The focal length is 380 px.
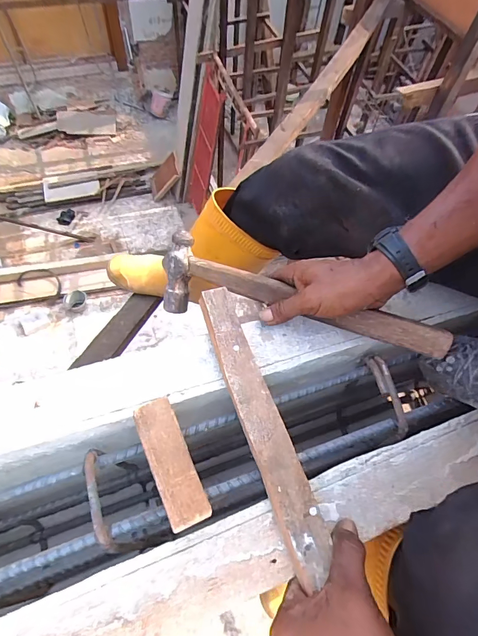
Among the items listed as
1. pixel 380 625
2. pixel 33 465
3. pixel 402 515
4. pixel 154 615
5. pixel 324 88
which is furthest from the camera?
pixel 324 88

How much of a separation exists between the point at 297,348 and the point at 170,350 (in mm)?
134

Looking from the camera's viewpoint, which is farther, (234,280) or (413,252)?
(234,280)

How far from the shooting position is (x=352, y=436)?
0.370 m

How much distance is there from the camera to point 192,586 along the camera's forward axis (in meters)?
0.292

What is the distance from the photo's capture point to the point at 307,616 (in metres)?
0.262

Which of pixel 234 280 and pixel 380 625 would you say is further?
pixel 234 280

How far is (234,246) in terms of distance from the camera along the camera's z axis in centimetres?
63.6

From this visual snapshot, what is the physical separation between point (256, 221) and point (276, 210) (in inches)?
1.60

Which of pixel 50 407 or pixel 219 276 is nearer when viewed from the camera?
pixel 50 407

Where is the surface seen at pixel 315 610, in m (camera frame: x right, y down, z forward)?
(0.053, 0.204, 0.263)

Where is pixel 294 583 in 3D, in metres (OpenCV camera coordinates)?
(0.043, 0.205, 0.292)

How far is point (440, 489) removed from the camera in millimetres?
336

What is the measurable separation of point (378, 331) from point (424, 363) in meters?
0.068

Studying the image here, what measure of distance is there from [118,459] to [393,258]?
316 millimetres

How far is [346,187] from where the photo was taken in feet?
1.463

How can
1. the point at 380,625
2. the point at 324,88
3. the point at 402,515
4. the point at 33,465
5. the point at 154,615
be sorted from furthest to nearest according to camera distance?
the point at 324,88 → the point at 33,465 → the point at 402,515 → the point at 154,615 → the point at 380,625

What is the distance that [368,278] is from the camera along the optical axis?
1.157ft

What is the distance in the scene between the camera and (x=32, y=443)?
0.338 meters

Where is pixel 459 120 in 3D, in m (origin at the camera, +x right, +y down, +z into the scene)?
(0.235, -0.211, 0.404)

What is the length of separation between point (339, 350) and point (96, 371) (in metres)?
0.250

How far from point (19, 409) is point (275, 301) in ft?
0.896

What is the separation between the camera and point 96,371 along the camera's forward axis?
0.367m
